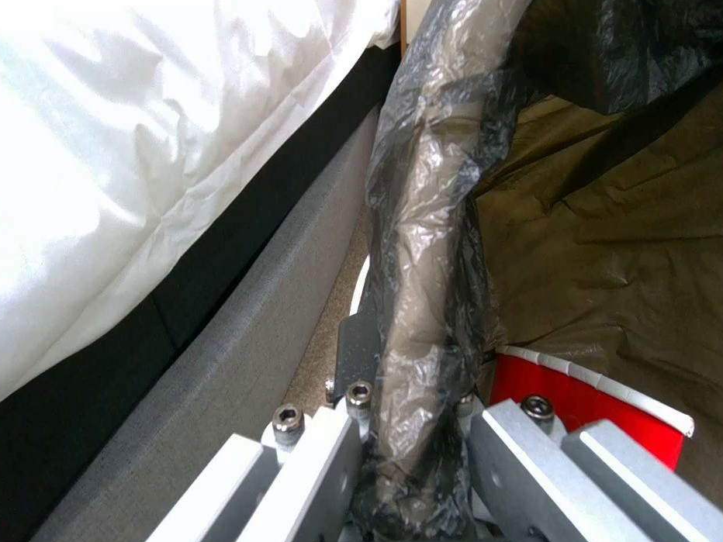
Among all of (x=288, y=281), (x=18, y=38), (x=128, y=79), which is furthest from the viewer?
(x=288, y=281)

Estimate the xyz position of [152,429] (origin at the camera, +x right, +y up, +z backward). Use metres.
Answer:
(-0.223, -0.127, -0.399)

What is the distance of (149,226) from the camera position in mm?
321

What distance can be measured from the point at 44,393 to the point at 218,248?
0.21 metres

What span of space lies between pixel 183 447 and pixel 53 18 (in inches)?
13.17

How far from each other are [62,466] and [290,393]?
13.34 inches

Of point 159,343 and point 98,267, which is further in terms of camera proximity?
point 159,343

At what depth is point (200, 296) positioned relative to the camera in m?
0.47

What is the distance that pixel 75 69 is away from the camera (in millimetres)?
262

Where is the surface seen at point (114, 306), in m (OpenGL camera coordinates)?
(-0.202, -0.022, -0.305)

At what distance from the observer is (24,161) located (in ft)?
0.75

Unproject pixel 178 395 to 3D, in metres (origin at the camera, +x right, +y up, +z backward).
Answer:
(-0.209, -0.107, -0.427)

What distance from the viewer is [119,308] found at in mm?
311

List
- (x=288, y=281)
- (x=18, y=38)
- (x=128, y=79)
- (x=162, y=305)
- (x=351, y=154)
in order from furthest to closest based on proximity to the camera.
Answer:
(x=351, y=154), (x=288, y=281), (x=162, y=305), (x=128, y=79), (x=18, y=38)

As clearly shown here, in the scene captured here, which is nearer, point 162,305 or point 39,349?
point 39,349

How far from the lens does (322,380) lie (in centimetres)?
64.5

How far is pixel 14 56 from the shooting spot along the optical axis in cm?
23.3

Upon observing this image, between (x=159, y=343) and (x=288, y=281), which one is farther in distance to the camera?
(x=288, y=281)

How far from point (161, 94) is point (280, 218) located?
0.29m

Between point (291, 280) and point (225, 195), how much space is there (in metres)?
0.20

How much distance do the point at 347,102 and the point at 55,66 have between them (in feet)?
1.82

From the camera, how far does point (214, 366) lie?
457mm

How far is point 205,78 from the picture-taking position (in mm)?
351
